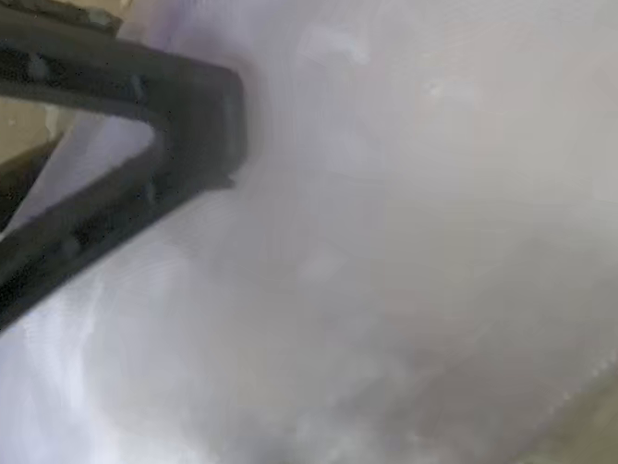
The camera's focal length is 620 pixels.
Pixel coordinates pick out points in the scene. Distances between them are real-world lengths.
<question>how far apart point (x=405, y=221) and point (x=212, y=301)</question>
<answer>4.2 centimeters.</answer>
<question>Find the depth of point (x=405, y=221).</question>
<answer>11.0 centimeters.</answer>
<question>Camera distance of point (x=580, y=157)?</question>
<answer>9.9 centimeters.</answer>
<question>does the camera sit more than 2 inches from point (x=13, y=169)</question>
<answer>Yes.</answer>
